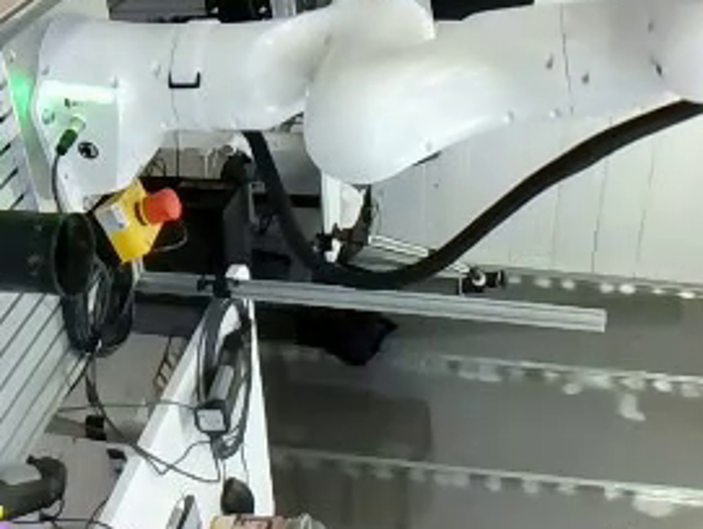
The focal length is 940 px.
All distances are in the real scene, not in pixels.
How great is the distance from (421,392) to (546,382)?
0.510m

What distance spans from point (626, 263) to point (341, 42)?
331.7 centimetres

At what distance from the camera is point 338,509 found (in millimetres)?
3330

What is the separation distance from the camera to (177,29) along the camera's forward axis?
925 millimetres

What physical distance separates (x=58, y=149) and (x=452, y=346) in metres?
3.170

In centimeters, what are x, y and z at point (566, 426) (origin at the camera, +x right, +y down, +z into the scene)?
(83.8, 61.7, 353.4)

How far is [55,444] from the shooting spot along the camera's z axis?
1.051m

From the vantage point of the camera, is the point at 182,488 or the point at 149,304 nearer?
the point at 182,488

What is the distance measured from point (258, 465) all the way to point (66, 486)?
0.548m

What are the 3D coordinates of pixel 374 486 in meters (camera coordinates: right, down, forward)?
(0.092, 0.816, 3.405)

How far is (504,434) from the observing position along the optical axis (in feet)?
11.646

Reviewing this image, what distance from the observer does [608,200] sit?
384.1 centimetres

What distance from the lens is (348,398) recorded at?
378.7cm

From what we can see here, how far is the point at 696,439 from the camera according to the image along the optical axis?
3404 mm

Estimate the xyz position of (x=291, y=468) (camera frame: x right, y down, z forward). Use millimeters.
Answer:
(-223, 775, 3518)

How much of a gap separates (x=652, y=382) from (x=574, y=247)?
0.682m

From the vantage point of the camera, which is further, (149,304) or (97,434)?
(149,304)

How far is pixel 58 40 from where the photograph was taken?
0.923 metres

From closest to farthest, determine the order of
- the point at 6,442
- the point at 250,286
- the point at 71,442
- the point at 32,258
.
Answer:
the point at 32,258 → the point at 6,442 → the point at 71,442 → the point at 250,286

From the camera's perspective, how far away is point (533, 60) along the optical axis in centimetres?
75.5

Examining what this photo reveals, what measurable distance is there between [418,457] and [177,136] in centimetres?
262.9

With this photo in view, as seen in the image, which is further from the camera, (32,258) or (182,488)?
(182,488)

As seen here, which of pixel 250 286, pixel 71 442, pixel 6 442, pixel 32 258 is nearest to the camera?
pixel 32 258
